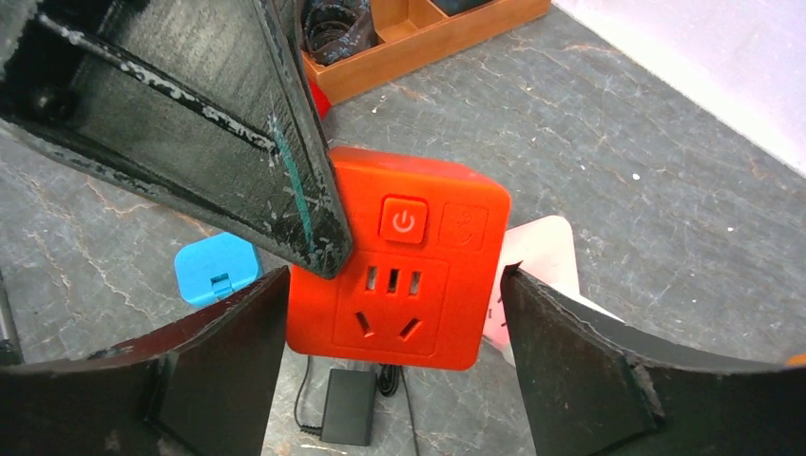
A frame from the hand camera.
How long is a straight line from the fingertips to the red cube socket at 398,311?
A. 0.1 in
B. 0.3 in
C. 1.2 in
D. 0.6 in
C
